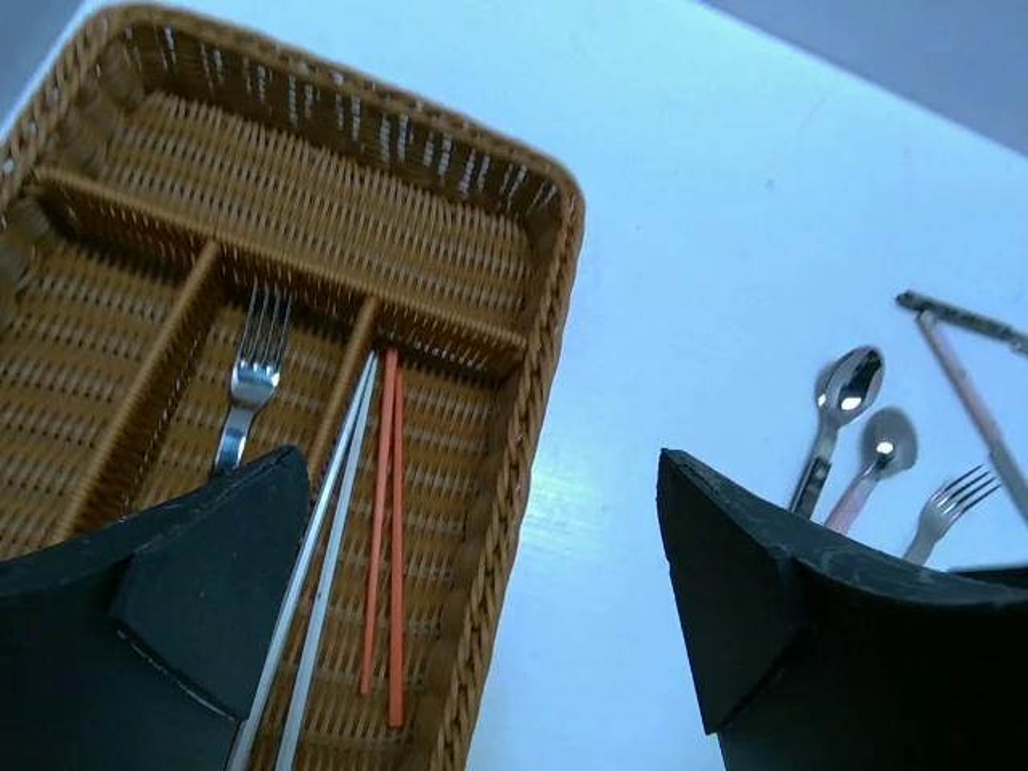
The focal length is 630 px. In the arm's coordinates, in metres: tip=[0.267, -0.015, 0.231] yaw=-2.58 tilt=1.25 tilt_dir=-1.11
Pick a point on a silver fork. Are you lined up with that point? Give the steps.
Silver fork: at (251, 381)
Going straight down, the gripper lands at: (375, 549)
Error right in the picture: about -0.074 m
Error up in the picture: about 0.087 m
Picture right, in the arm's axes = (cos(yaw), sin(yaw)) = (cos(-2.58), sin(-2.58)) = (-0.846, -0.533)
Picture up, in the arm's axes = (-sin(yaw), cos(yaw)) = (0.533, -0.846)
Move = error right * picture right + error up * picture up = -0.074 * (-0.846, -0.533) + 0.087 * (0.533, -0.846) = (0.109, -0.034) m
Goal = tip + move = (0.267, -0.015) + (0.109, -0.034) = (0.376, -0.049) m
Length of the move = sqrt(0.109^2 + (-0.034)^2) = 0.114 m
Lined up (within 0.02 m)? 0.114 >= 0.02, so no
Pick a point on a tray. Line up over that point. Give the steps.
Tray: at (546, 307)
Going straight down, the gripper lands at: (375, 549)
Error right in the picture: about 0.079 m
Error up in the picture: about 0.132 m
Picture right, in the arm's axes = (cos(yaw), sin(yaw)) = (cos(-2.58), sin(-2.58)) = (-0.846, -0.533)
Picture up, in the arm's axes = (-sin(yaw), cos(yaw)) = (0.533, -0.846)
Move = error right * picture right + error up * picture up = 0.079 * (-0.846, -0.533) + 0.132 * (0.533, -0.846) = (0.004, -0.154) m
Goal = tip + move = (0.267, -0.015) + (0.004, -0.154) = (0.271, -0.169) m
Length of the move = sqrt(0.004^2 + (-0.154)^2) = 0.154 m
Lined up before moving (within 0.02 m)? 0.154 >= 0.02, so no
